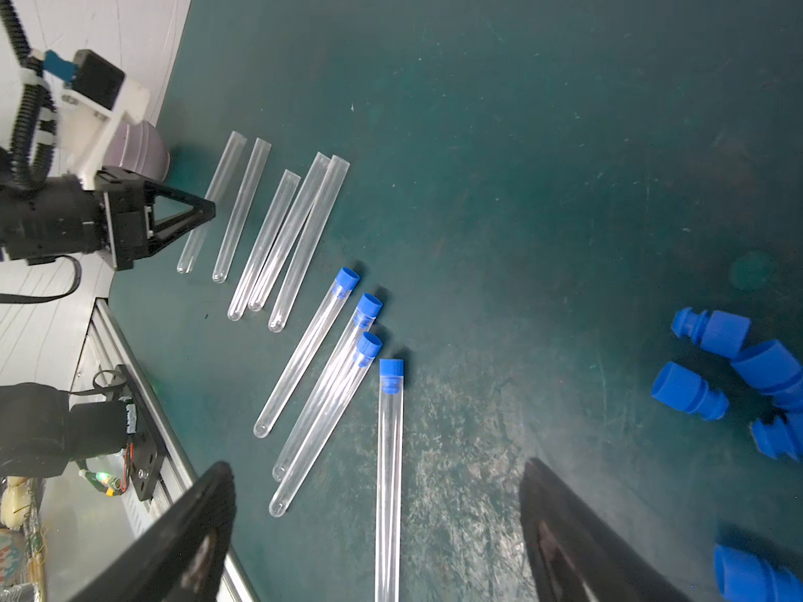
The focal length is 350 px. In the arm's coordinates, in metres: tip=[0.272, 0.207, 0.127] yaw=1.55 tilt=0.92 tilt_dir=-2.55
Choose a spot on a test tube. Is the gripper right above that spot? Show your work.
Test tube: at (347, 278)
Spot straight below the gripper: (504, 434)
Error right in the picture ≈ -0.103 m
Error up in the picture ≈ 0.093 m
Picture right, in the arm's axes = (cos(yaw), sin(yaw)) = (cos(1.55), sin(1.55)) = (0.021, 1.000)
Picture up, in the arm's axes = (-sin(yaw), cos(yaw)) = (-1.000, 0.021)
Move = error right × picture right + error up × picture up = -0.103 × (0.021, 1.000) + 0.093 × (-1.000, 0.021) = (-0.095, -0.101) m
Target = tip + move = (0.272, 0.207) + (-0.095, -0.101) = (0.177, 0.106) m
Length of the move = √((-0.095)² + (-0.101)²) = 0.139 m
Lined up (within 0.02 m)? 0.139 ≥ 0.02, so no
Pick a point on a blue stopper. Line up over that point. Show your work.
Blue stopper: at (681, 390)
Spot straight below the gripper: (504, 434)
Error right in the picture ≈ 0.074 m
Error up in the picture ≈ 0.023 m
Picture right, in the arm's axes = (cos(yaw), sin(yaw)) = (cos(1.55), sin(1.55)) = (0.021, 1.000)
Picture up, in the arm's axes = (-sin(yaw), cos(yaw)) = (-1.000, 0.021)
Move = error right × picture right + error up × picture up = 0.074 × (0.021, 1.000) + 0.023 × (-1.000, 0.021) = (-0.021, 0.074) m
Target = tip + move = (0.272, 0.207) + (-0.021, 0.074) = (0.251, 0.281) m
Length of the move = √((-0.021)² + 0.074²) = 0.077 m
Lined up before the move (within 0.02 m)? 0.077 ≥ 0.02, so no
